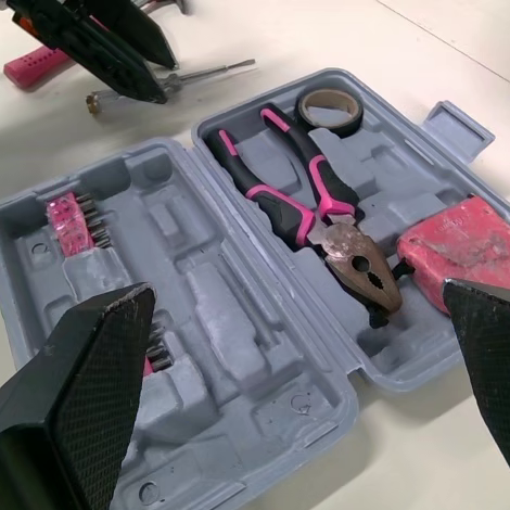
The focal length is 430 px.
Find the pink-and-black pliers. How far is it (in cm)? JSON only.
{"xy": [351, 252], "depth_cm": 21.0}
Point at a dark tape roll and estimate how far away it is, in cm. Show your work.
Pixel: (321, 98)
Edges: (296, 104), (362, 118)
Size in the image = sqrt((362 - 296)^2 + (118 - 104)^2) = 67 px
Real size: about 4.3 cm
Distance from the camera = focal length * real size / size in the image = 430 * 4.3 / 67 = 27.6 cm
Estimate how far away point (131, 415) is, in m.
0.08
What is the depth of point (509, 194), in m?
0.25
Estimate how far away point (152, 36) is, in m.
0.30
